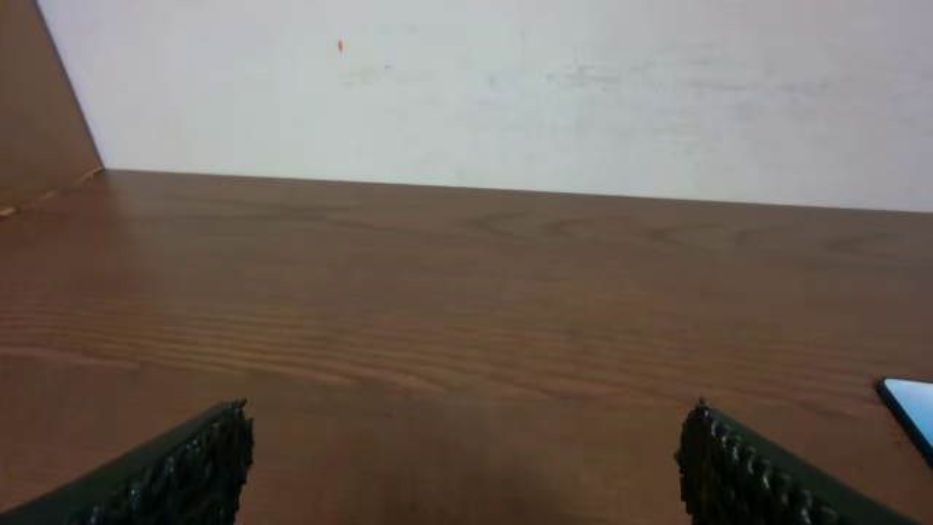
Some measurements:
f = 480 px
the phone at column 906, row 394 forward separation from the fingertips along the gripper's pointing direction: 17.6 centimetres
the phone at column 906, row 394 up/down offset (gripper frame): 14.7 centimetres down
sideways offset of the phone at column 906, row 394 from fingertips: 29.6 centimetres to the right
